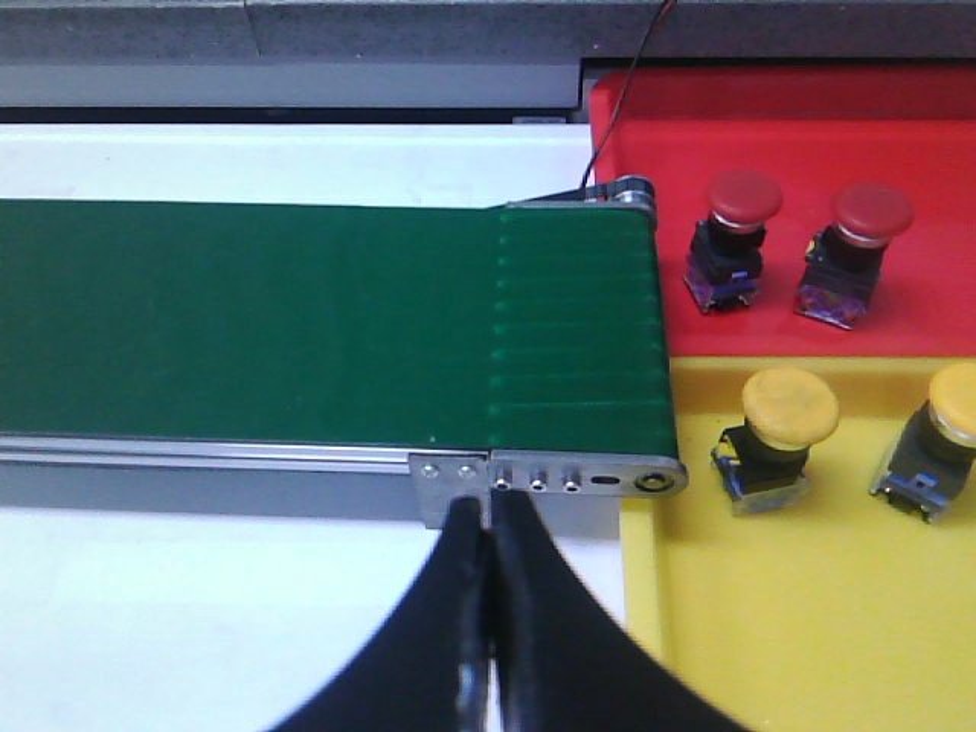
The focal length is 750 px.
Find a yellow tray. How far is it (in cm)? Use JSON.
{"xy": [821, 613], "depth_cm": 32.9}
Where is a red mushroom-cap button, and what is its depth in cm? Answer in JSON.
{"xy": [743, 197], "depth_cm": 38.6}
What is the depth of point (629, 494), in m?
0.32
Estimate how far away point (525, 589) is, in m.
0.08
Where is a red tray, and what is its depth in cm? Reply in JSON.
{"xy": [831, 128], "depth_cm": 53.3}
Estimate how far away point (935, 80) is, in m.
0.51
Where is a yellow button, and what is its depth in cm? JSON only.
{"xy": [790, 404], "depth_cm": 30.8}
